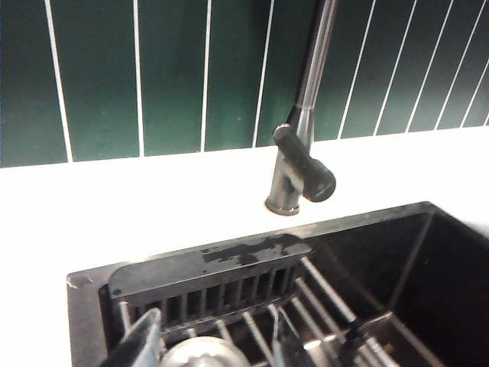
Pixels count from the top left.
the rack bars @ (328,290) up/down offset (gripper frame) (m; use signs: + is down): 0.18
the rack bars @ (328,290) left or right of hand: right
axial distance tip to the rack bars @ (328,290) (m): 0.19
